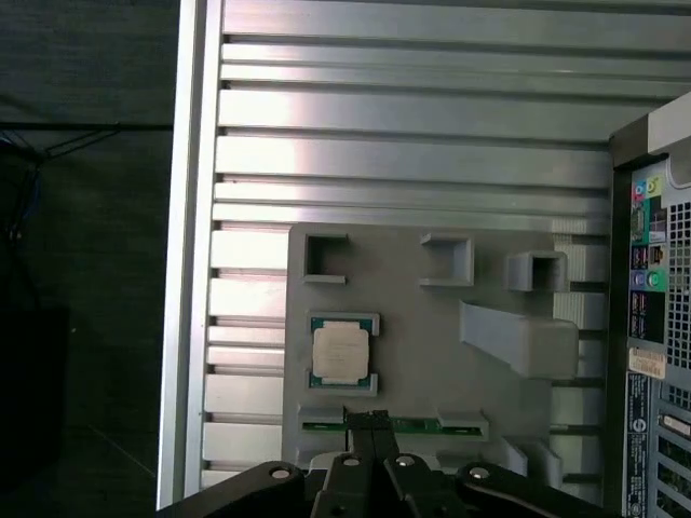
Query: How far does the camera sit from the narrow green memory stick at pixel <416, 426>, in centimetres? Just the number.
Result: 33.2
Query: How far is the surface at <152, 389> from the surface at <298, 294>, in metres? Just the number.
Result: 1.039
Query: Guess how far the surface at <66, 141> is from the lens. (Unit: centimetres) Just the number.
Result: 114.7
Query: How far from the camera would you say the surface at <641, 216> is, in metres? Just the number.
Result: 0.325
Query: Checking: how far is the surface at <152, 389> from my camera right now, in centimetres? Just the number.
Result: 119.9
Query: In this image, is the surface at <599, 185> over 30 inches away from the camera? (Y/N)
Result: N
